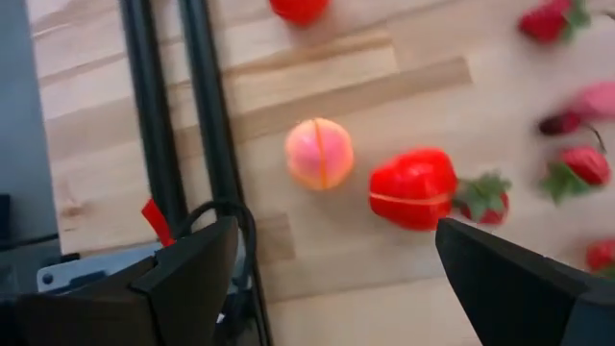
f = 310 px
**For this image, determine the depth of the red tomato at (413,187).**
214 millimeters.

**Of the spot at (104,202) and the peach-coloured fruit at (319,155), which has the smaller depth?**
The peach-coloured fruit at (319,155).

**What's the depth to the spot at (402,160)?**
224 millimeters.

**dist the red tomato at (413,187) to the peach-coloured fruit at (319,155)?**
69 millimeters.

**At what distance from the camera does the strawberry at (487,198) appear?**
219 millimeters.

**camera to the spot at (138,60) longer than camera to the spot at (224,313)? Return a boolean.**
True

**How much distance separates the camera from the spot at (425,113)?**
252 millimeters.

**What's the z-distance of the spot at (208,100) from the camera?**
270 millimeters.

